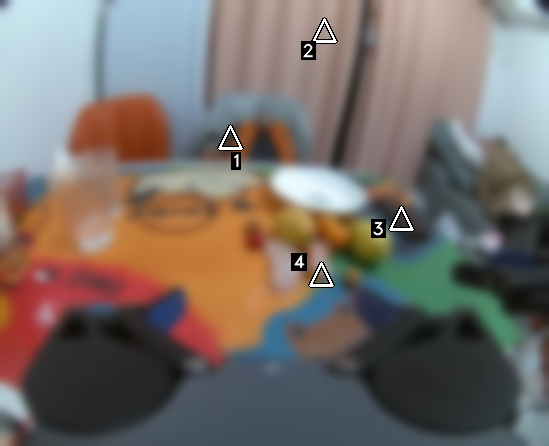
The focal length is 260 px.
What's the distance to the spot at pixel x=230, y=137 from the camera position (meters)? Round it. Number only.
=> 0.92
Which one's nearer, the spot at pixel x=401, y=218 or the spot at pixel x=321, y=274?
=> spot at pixel x=321, y=274
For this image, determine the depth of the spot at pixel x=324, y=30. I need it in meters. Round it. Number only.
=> 1.29
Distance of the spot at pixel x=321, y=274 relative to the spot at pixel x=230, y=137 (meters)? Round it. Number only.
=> 0.75
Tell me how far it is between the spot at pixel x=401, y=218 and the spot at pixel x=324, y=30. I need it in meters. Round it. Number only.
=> 1.51
